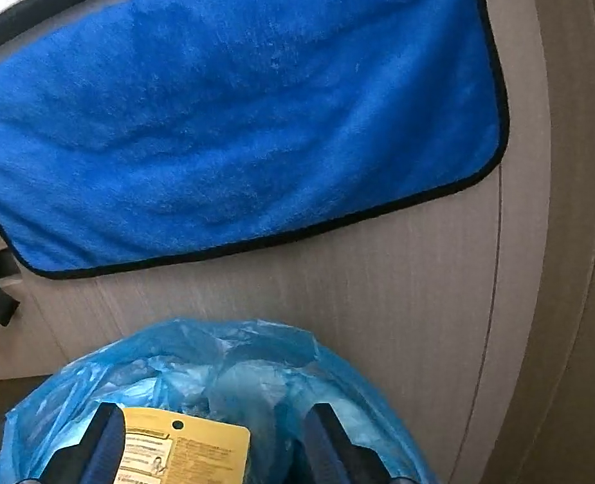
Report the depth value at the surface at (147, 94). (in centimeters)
20.3 cm
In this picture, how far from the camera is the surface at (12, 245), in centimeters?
23.3 cm
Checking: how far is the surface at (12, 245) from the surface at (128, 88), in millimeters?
146 mm
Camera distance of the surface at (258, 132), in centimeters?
21.8 cm
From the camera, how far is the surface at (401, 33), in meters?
0.201 m
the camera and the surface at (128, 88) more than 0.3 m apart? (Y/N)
N
